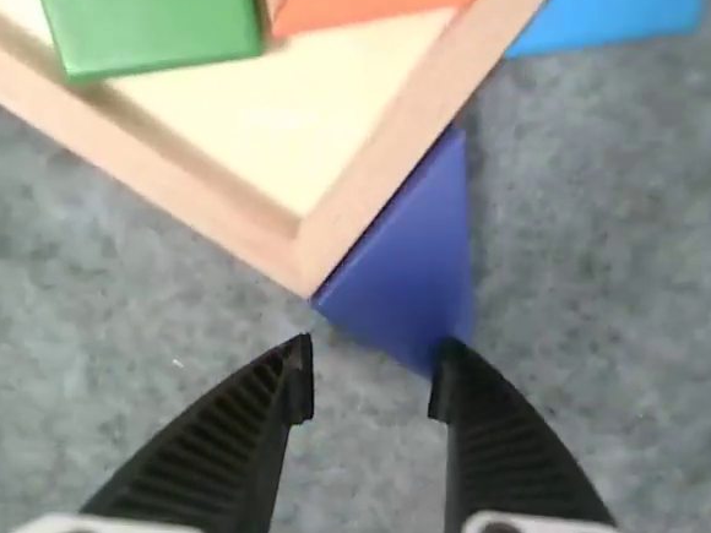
Where along the depth axis is the dark blue triangle at (410,277), counting from the camera? Answer: Roughly 11.2 cm.
Where along the depth axis is the spot at (635,453), counting from the camera? Answer: Roughly 14.2 cm.
Where along the depth axis is the spot at (199,98), counting from the camera? Answer: Roughly 10.5 cm.
